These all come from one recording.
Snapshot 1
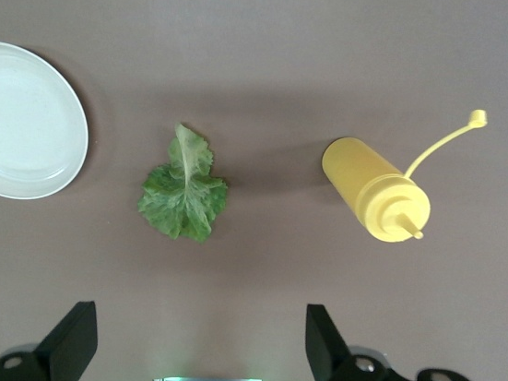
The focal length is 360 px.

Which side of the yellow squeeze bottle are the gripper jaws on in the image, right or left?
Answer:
left
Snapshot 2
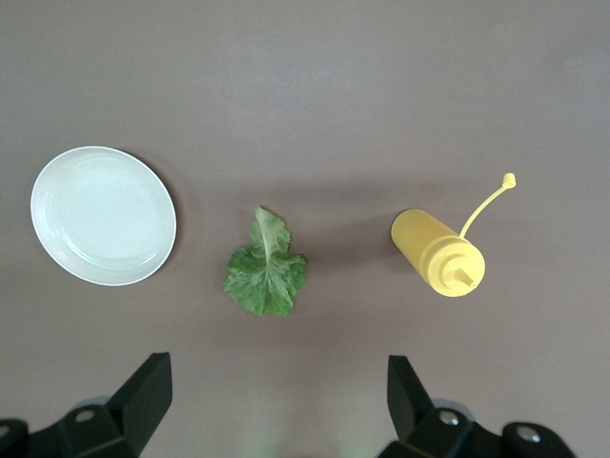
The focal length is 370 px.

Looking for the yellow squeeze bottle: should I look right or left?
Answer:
right
